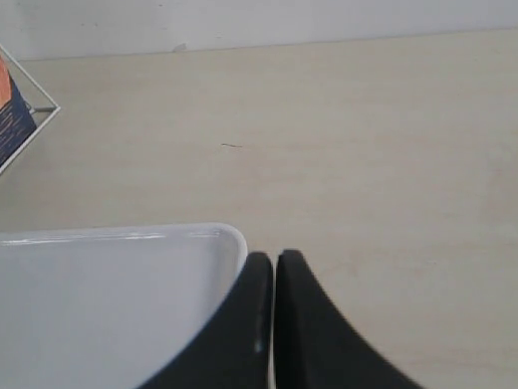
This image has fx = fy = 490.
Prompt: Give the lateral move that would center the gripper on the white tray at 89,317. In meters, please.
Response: Something like 0.12 meters left.

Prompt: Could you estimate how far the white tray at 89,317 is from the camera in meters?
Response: Close to 0.33 meters.

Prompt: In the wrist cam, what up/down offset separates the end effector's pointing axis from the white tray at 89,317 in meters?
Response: Jog 0.14 meters down.

